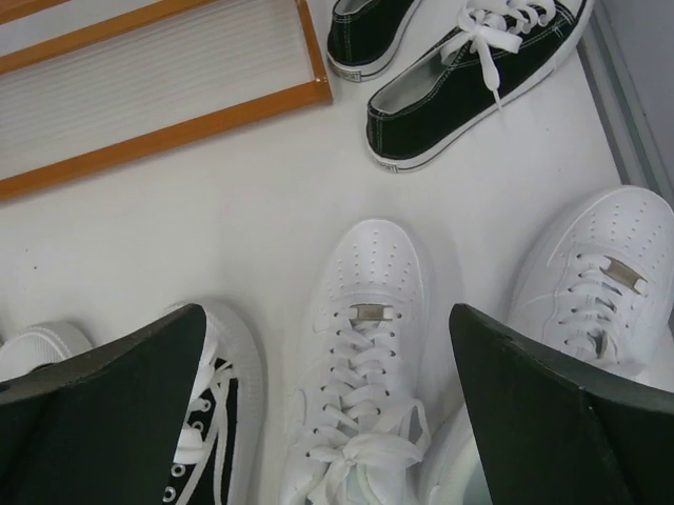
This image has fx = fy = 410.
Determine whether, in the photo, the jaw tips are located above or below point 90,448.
above
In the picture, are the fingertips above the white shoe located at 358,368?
yes
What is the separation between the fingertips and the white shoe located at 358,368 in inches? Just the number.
4.5
